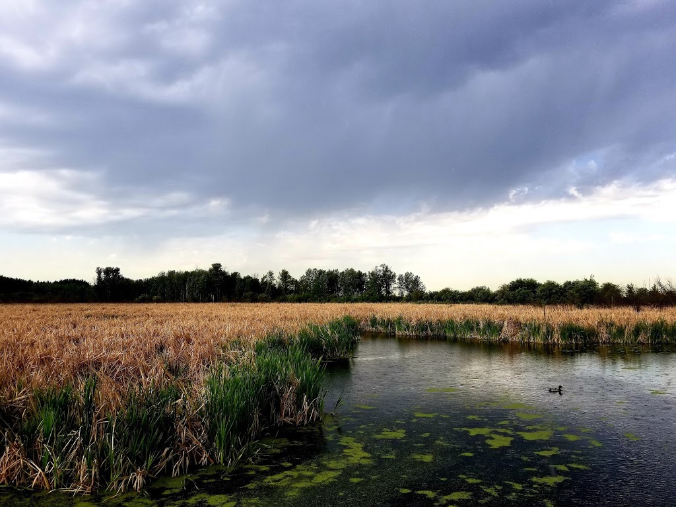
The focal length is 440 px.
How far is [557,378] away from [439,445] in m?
6.55

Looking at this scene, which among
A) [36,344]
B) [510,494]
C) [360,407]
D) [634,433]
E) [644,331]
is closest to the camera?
[510,494]

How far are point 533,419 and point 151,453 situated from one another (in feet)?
20.2

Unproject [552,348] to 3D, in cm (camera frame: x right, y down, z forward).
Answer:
(854, 380, 1770)

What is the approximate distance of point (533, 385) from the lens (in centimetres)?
1052

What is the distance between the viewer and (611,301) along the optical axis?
40625 millimetres

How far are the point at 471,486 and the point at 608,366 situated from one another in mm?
10557

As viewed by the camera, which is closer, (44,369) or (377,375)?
(44,369)

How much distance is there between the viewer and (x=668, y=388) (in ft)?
33.8

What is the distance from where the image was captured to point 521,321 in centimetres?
2194

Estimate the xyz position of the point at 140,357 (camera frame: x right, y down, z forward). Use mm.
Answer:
(-4274, 2248, 9602)

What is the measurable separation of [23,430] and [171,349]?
5291mm

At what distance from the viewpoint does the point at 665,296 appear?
3638 cm

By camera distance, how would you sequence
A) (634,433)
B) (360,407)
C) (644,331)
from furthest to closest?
(644,331), (360,407), (634,433)

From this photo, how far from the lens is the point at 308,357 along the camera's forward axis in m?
9.74

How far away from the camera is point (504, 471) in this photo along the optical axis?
5.52m

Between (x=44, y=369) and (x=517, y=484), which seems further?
(x=44, y=369)

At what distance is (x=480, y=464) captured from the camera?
575cm

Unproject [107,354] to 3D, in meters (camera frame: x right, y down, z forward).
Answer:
(-4.83, 2.13, 9.33)

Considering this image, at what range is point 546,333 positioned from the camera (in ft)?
65.9

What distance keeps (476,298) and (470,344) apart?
57253mm

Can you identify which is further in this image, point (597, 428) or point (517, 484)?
point (597, 428)

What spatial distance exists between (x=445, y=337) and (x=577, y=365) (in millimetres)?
9168
